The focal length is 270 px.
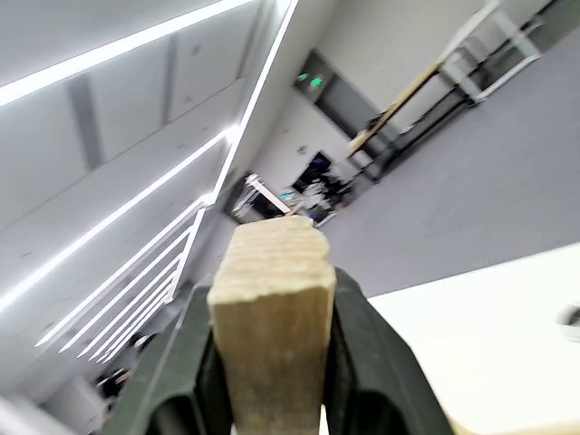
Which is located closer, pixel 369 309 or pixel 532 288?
pixel 369 309

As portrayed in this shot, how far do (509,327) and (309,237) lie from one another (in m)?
0.464

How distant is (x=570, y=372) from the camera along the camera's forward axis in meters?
0.299

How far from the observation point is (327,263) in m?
0.064

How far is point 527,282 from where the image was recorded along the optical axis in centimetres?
41.4

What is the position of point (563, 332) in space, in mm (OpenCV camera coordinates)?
(341, 113, 333)

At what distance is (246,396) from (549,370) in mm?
423

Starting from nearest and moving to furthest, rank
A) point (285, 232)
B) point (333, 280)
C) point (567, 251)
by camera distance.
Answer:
point (333, 280) < point (285, 232) < point (567, 251)

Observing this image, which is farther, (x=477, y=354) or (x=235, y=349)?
(x=477, y=354)

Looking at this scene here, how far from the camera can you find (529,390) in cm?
32.1

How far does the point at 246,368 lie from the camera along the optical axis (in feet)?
0.207

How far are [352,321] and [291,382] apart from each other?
2.1 centimetres

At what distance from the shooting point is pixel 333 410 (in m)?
0.066

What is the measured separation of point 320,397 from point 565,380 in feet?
1.307

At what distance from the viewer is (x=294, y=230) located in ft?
0.268

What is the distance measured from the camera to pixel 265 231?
84 mm

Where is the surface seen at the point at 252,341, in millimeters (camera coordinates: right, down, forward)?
(-7, 22, 60)

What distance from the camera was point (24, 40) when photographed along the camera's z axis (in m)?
1.482

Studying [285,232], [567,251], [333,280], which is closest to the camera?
[333,280]

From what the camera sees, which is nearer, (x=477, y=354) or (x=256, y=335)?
(x=256, y=335)

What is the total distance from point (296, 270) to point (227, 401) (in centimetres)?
3.7

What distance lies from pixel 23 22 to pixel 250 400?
229.5cm

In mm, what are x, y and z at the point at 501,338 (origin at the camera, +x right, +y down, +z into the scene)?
(308, 141, 392)
